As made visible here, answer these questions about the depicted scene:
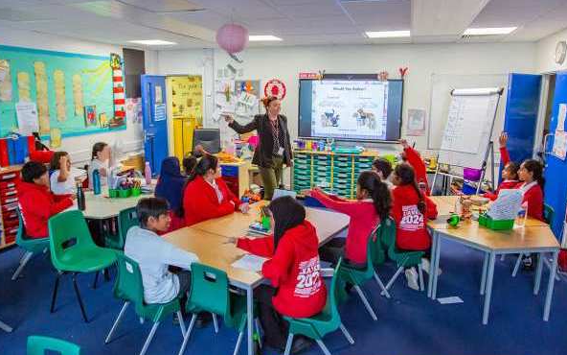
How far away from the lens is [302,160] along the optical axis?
6872mm

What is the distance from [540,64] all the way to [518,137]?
1.10 m

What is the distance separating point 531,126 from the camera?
5895mm

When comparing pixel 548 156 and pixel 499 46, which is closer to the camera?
pixel 548 156

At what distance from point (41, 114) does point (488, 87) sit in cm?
637

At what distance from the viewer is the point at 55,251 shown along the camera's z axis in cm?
326

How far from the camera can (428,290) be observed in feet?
12.6

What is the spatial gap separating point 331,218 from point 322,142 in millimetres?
3547

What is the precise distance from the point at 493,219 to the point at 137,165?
6345 mm

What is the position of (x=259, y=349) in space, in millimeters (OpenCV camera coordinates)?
(-166, 1162, 2815)

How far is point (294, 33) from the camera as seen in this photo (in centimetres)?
549

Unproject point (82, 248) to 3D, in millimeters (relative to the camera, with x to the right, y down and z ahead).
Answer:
(-1731, 607, 3570)

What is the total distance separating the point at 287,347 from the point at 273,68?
5408mm

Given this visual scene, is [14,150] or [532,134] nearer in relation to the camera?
[14,150]

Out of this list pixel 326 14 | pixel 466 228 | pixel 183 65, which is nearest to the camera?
pixel 466 228

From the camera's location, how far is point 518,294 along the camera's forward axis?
390cm

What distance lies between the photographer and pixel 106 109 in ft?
22.7

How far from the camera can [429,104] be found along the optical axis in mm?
6604

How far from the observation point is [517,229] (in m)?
3.60

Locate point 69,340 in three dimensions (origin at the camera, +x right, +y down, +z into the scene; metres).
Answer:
(-1.61, 1.22, 3.11)

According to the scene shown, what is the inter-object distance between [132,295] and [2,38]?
422 centimetres

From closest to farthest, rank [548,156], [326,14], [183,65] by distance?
[326,14]
[548,156]
[183,65]
